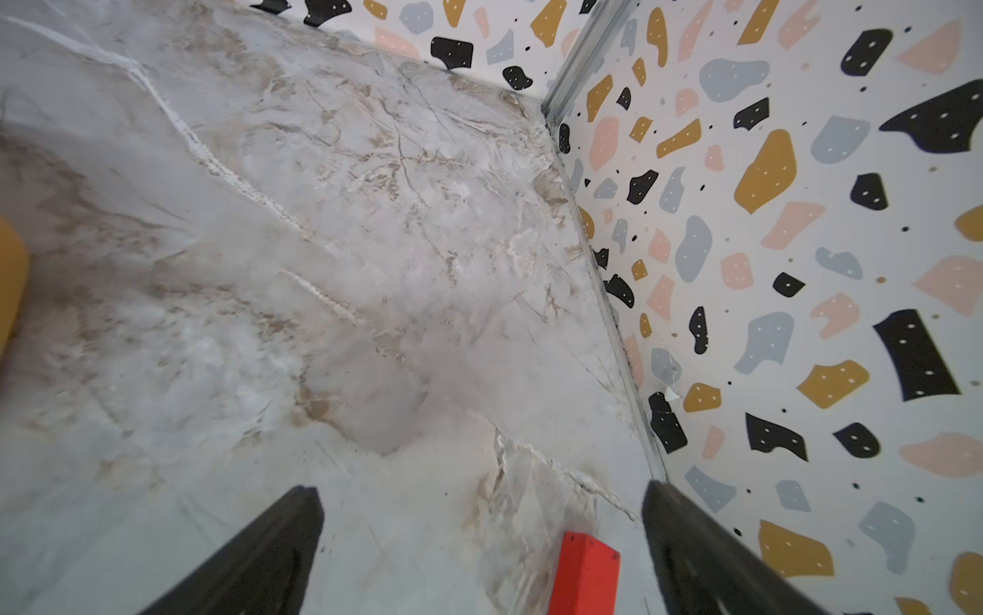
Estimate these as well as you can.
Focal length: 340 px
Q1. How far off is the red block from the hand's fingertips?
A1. 17.4 centimetres.

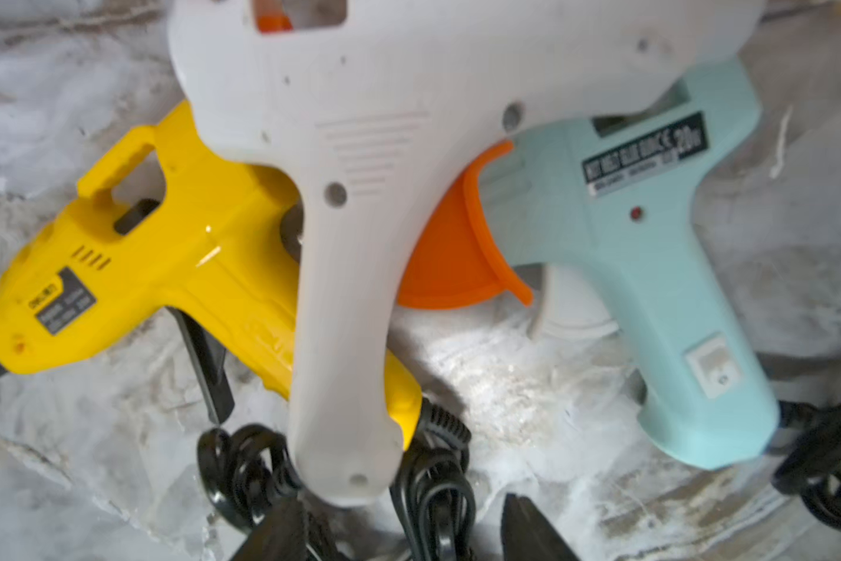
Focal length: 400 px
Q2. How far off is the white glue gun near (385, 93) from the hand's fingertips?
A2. 8.7 centimetres.

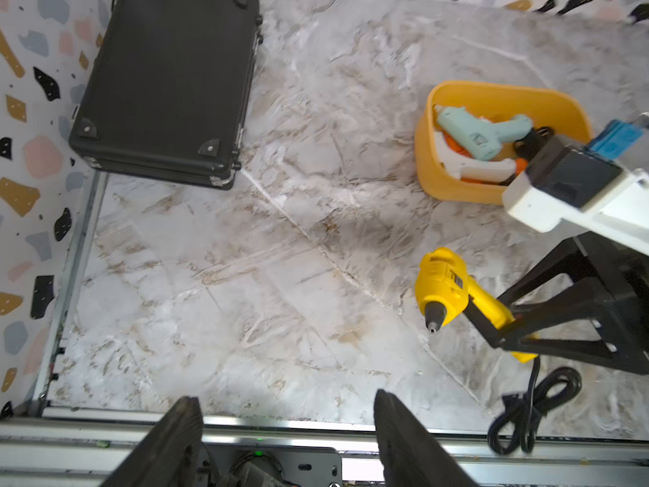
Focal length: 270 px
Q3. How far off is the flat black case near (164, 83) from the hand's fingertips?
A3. 41.4 centimetres.

